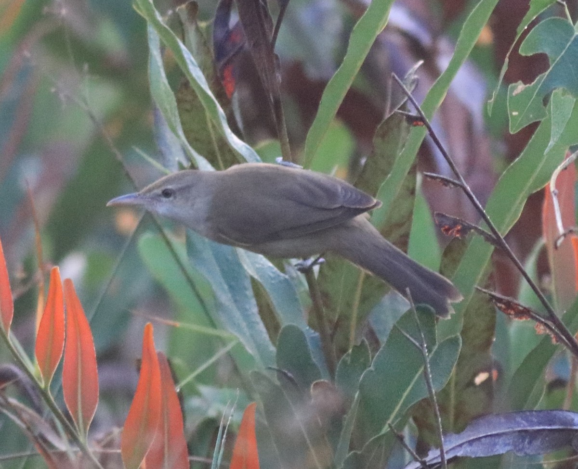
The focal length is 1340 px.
- the bird at pixel x=289, y=221_width: 5 cm.
- direct distance the orange leaf at pixel x=78, y=364–the bird at pixel x=289, y=221: 18 cm.
- real length of the bird at pixel x=289, y=221: 19 cm.
- the bird at pixel x=289, y=221 vs the orange leaf at pixel x=78, y=364 closest: The orange leaf.
- real length of the orange leaf at pixel x=78, y=364: 7 cm.
